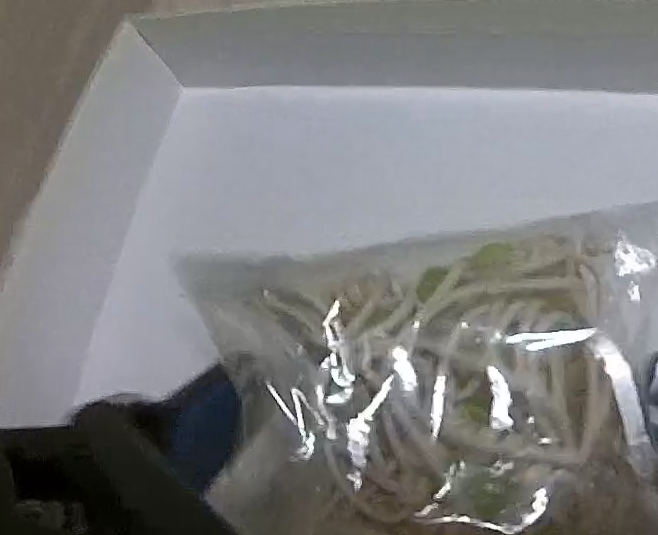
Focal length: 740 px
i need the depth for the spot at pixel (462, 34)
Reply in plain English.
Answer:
From the viewpoint of this photo, the spot at pixel (462, 34) is 262 mm away.
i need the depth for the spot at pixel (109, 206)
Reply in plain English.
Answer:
From the viewpoint of this photo, the spot at pixel (109, 206) is 315 mm away.
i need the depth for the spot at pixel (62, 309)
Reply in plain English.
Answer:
From the viewpoint of this photo, the spot at pixel (62, 309) is 294 mm away.
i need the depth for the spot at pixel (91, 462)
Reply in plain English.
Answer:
From the viewpoint of this photo, the spot at pixel (91, 462) is 82 mm away.
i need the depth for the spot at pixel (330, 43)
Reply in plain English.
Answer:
From the viewpoint of this photo, the spot at pixel (330, 43) is 290 mm away.
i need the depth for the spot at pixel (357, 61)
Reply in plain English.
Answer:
From the viewpoint of this photo, the spot at pixel (357, 61) is 295 mm away.
